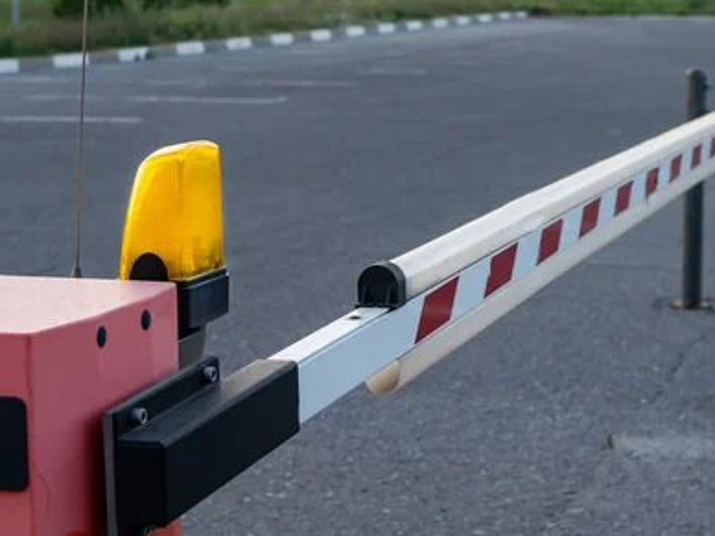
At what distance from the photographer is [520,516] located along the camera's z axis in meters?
4.37

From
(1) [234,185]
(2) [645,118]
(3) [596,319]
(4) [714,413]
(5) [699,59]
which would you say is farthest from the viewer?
(5) [699,59]

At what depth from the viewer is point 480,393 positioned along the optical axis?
5666 mm

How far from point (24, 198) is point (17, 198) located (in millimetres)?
42

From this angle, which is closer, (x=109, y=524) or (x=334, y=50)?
(x=109, y=524)

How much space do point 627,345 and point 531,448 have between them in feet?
5.03

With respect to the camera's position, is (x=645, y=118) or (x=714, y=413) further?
(x=645, y=118)

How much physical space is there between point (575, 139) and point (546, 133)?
1.68 ft

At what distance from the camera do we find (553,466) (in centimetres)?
481

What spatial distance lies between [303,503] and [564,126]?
11467 millimetres

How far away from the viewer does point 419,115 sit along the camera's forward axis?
1666 cm

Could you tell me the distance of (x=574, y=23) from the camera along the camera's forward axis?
151 ft

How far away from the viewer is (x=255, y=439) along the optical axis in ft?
6.94

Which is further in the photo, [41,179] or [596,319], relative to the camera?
[41,179]

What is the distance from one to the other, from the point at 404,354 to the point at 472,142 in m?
11.3

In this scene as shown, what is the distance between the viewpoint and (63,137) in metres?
14.2

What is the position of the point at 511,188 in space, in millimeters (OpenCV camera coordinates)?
(949, -489, 11099)

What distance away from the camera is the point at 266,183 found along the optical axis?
11154 mm

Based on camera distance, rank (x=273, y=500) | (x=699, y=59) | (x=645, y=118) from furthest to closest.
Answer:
(x=699, y=59) → (x=645, y=118) → (x=273, y=500)

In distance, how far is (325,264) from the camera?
806cm

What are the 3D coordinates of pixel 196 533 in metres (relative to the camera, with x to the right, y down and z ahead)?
(-0.38, 0.62, 4.20)

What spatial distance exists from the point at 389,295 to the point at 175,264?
715 millimetres

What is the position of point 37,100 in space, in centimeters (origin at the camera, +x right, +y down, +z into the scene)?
(-321, -168, 1800)
